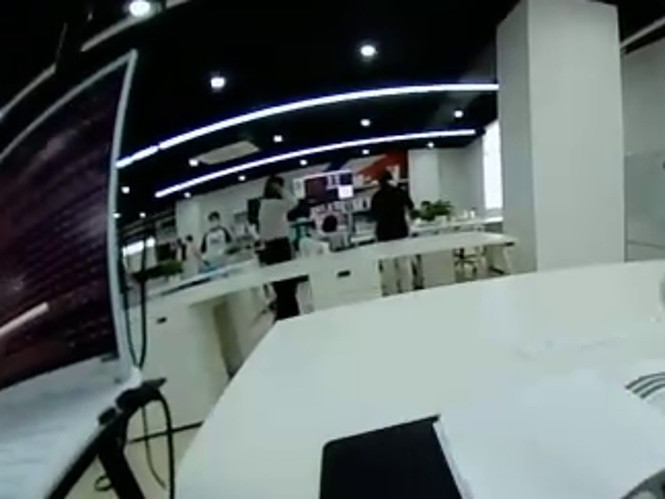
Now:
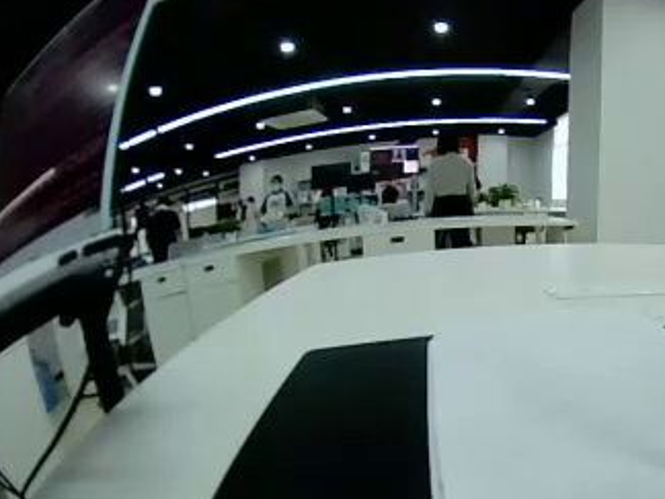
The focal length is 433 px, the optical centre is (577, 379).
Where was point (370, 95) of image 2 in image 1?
[300, 122]
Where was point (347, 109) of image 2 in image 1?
[278, 138]
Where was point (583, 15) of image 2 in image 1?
[509, 28]
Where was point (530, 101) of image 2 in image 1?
[458, 113]
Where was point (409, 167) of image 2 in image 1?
[344, 192]
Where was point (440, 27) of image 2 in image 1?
[367, 50]
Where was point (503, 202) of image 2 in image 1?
[439, 218]
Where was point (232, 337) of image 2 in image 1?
[238, 428]
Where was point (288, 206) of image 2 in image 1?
[227, 242]
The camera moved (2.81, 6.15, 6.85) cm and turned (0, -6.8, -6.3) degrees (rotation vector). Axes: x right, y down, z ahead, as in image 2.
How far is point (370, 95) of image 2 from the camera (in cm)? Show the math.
Match in image 1: (300, 122)
Lens distortion: too large to triangulate
Estimated depth ≈ 453.2 cm
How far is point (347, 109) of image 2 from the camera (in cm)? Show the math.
Match in image 1: (278, 138)
Lens distortion: too large to triangulate
Estimated depth ≈ 477.0 cm
